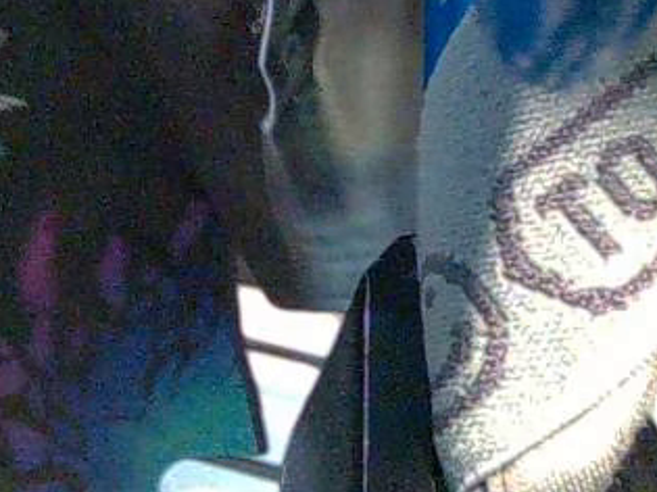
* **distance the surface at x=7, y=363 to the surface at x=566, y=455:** 18 in.
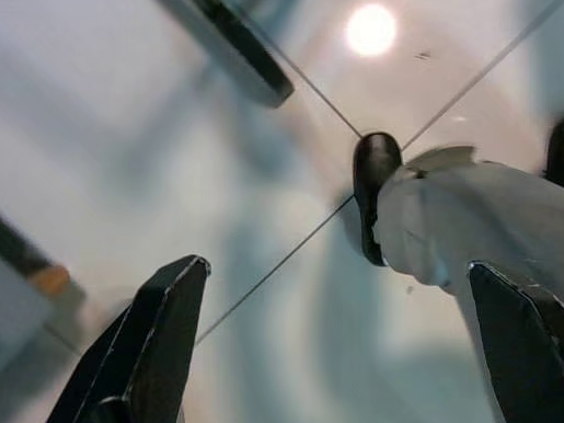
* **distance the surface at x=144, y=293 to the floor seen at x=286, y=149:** 21 in.
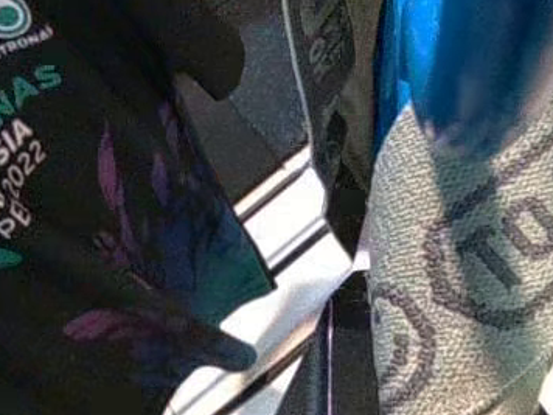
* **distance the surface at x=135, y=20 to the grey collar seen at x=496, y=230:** 19 in.
